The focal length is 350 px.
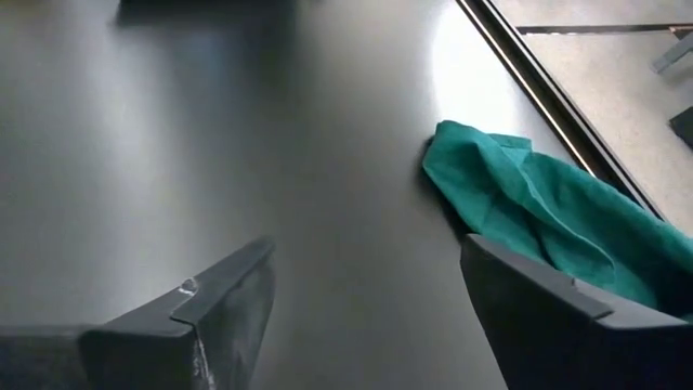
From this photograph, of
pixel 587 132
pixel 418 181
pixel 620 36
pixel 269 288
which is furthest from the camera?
pixel 620 36

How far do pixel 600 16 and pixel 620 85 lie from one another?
775mm

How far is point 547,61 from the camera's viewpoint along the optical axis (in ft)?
7.08

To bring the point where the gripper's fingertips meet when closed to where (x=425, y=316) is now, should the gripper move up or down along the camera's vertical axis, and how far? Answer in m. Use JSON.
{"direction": "down", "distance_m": 0.068}

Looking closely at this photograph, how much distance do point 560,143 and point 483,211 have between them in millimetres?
167

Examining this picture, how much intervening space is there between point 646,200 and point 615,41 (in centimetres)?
296.4

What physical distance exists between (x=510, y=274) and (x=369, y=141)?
0.782 ft

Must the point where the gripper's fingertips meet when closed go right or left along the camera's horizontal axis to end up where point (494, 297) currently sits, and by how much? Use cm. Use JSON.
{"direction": "right", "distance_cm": 2.7}

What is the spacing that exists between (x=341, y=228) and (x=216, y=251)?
9.0cm

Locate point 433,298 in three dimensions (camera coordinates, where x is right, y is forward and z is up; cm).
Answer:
(6.4, 25.9, -7.6)

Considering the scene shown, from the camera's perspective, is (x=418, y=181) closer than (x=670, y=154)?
Yes

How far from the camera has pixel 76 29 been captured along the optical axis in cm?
28.0

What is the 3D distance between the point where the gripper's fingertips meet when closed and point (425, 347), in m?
0.16

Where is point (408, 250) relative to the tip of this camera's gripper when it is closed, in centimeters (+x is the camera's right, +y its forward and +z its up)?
(3.7, 16.2, -2.4)

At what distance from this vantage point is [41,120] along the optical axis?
23.9cm

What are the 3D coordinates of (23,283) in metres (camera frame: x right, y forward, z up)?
(-0.182, 0.196, -0.049)

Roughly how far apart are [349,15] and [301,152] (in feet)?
0.63

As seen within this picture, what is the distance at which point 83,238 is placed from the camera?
8.42 inches

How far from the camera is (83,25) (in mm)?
283

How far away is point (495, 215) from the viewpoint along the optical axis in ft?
0.94

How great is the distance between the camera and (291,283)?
0.24 meters

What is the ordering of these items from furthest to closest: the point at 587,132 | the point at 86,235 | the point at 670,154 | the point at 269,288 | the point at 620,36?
1. the point at 620,36
2. the point at 670,154
3. the point at 587,132
4. the point at 86,235
5. the point at 269,288

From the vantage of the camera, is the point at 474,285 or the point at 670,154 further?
the point at 670,154

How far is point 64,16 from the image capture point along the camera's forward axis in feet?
0.93

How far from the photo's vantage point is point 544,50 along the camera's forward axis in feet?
7.25

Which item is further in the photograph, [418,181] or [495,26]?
[495,26]

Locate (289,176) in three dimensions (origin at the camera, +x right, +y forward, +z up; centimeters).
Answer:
(-4.4, 27.2, 1.5)
